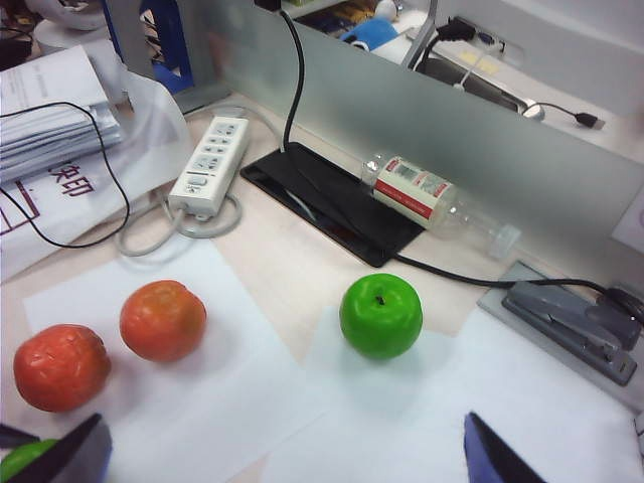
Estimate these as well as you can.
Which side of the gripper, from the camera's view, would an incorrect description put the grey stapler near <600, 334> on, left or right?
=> Left
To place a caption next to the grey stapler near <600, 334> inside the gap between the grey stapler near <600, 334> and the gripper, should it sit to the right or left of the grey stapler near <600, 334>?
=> Left
